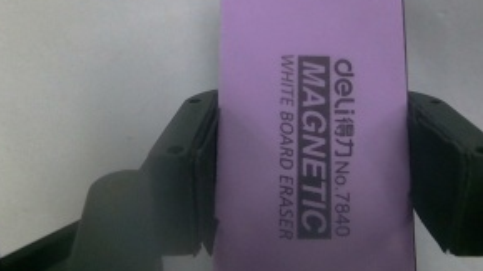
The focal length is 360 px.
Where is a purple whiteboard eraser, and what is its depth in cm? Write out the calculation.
Location: (315, 211)
Edges: (220, 119), (405, 119)
Apparent size = 405 − 220 = 185 px
Physical size ≈ 4.2 cm
Distance = focal length × physical size / apparent size = 360 × 4.2 / 185 = 8.2 cm
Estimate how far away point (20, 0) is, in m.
0.131
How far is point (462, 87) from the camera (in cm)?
13.2
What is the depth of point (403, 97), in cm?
8.3
